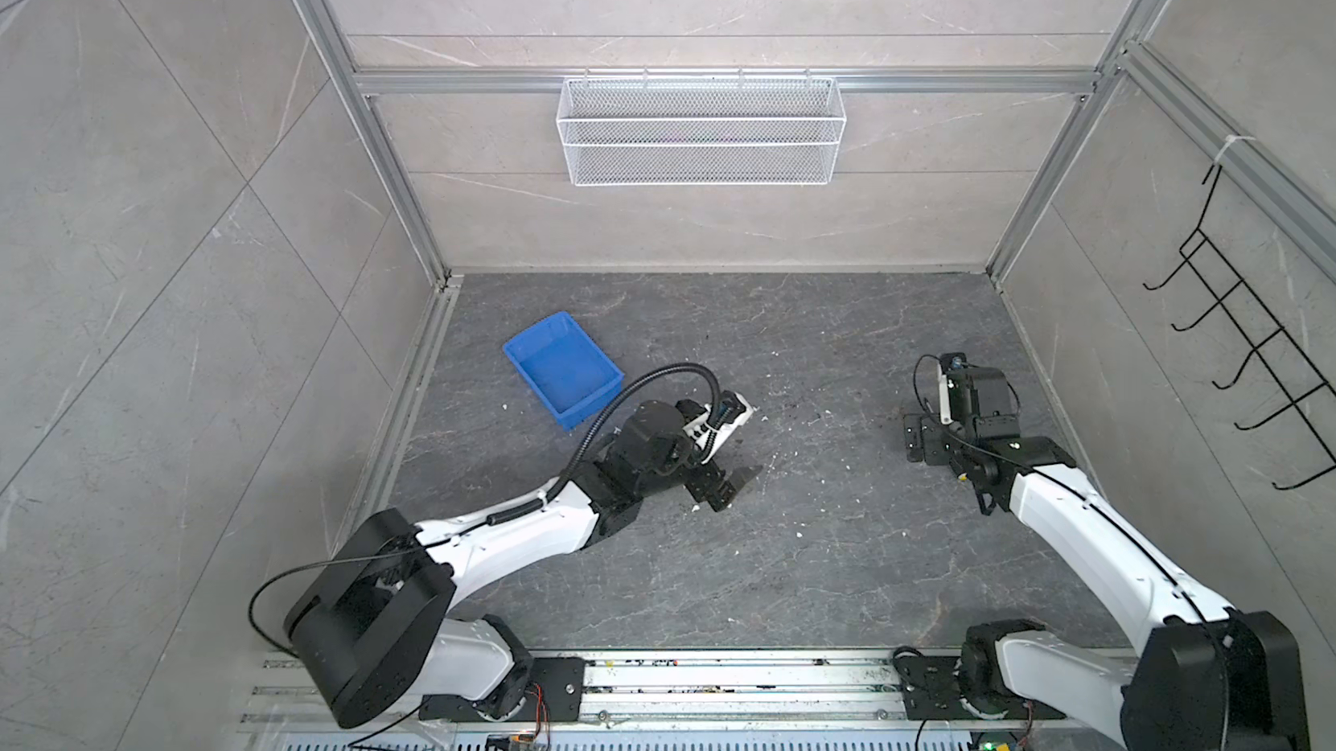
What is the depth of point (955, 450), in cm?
70.1
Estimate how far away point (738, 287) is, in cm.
121.0
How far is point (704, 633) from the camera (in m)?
0.799
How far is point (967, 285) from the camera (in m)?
1.233
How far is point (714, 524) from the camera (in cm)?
89.2
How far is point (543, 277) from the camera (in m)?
1.236
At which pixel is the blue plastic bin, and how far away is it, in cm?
(577, 380), 107.6 cm
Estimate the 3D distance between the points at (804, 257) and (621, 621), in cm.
78.7
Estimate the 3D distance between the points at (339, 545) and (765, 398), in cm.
72.7
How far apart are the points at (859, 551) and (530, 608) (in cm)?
48.0
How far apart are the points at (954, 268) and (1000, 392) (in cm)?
68.2
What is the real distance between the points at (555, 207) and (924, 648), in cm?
95.3
